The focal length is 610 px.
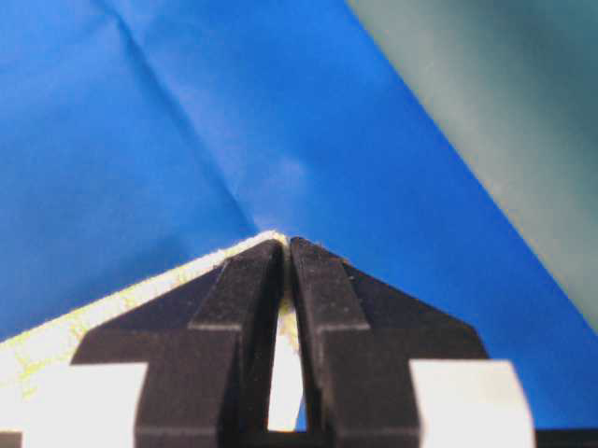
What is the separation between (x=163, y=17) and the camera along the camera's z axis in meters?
0.386

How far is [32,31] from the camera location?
1.243 feet

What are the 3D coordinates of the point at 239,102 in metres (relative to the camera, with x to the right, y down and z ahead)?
(-0.033, -0.077, 0.358)

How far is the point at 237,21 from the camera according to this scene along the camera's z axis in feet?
1.266

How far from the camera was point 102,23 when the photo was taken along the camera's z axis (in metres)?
0.383

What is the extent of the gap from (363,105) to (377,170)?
0.148 ft

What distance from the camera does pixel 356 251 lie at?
0.319m

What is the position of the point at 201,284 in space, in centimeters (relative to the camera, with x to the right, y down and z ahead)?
(-1.7, 0.9, 11.0)

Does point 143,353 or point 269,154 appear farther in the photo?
point 269,154

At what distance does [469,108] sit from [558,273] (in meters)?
0.103

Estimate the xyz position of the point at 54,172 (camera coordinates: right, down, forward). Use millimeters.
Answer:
(-133, -34, 336)

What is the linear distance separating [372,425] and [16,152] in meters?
0.320

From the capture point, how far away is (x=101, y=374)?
77mm

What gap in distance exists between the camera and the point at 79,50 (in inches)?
14.67

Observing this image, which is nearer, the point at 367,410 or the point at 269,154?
the point at 367,410

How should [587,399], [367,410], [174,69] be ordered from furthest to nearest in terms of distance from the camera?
[174,69]
[587,399]
[367,410]

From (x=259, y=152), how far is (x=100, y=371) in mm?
274

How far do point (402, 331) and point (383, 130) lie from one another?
0.909ft

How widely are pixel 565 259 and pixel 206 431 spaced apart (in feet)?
0.891

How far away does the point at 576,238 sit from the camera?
304 millimetres

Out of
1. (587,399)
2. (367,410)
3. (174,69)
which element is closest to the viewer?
(367,410)

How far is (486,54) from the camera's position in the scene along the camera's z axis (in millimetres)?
351
